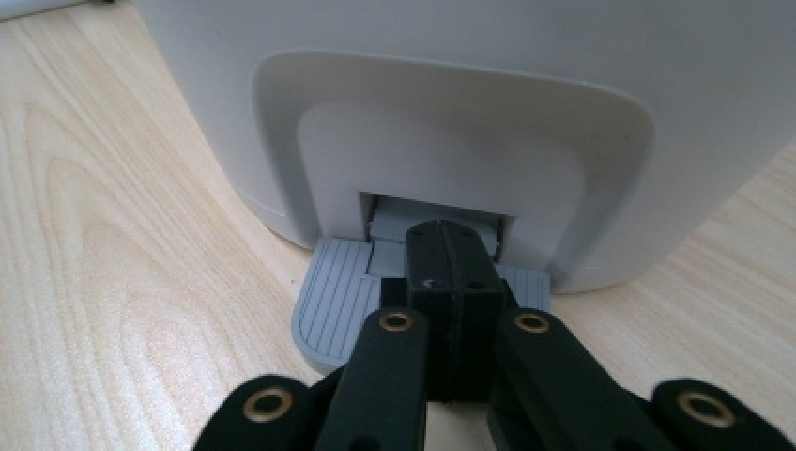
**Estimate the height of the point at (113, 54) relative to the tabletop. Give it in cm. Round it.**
around 0 centimeters

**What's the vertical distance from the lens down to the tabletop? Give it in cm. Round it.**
around 11 centimeters

